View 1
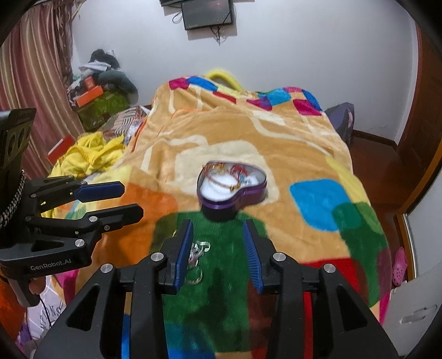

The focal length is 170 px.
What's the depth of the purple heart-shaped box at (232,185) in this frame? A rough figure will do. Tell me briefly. 0.24 m.
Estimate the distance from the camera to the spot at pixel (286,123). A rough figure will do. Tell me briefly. Close to 0.57 m.
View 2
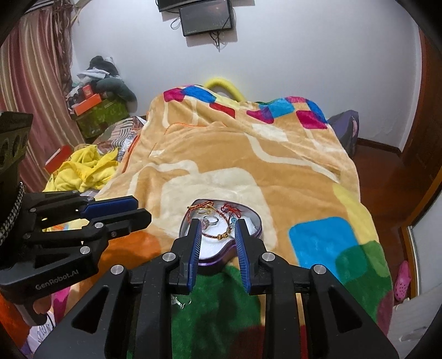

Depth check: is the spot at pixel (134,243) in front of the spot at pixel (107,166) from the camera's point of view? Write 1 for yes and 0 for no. 1
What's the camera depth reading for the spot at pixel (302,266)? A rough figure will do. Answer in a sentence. The camera is 0.17 m from the spot at pixel (302,266).
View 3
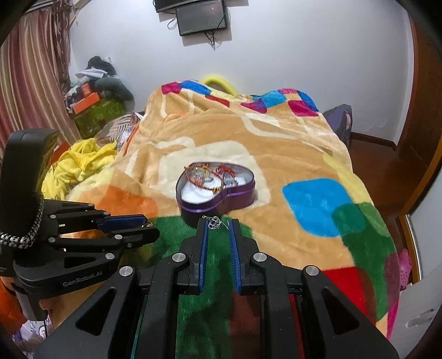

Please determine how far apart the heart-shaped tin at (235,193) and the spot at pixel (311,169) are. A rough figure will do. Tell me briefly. Around 0.14 m.
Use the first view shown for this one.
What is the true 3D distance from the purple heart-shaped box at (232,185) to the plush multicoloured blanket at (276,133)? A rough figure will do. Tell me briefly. Roughly 0.20 m.
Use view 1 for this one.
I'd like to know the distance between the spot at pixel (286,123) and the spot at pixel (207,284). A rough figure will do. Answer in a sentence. That's roughly 0.59 m.
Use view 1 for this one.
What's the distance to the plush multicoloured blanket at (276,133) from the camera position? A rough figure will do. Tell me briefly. 0.36 m or so.
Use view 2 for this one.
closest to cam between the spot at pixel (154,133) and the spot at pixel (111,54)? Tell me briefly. Closer: the spot at pixel (154,133)
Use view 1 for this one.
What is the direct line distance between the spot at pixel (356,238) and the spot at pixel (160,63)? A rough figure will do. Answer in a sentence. They're about 1.79 m apart.
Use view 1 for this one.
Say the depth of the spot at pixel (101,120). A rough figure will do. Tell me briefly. Somewhere near 1.33 m.
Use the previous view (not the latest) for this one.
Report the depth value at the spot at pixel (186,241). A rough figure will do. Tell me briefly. 0.09 m.
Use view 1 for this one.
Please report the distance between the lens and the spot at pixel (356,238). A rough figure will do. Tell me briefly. Looks like 0.16 m.
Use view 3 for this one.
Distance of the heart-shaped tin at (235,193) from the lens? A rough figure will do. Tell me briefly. Looks like 0.20 m.
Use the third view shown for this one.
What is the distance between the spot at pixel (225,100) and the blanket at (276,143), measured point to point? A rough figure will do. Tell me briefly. ~0.46 m
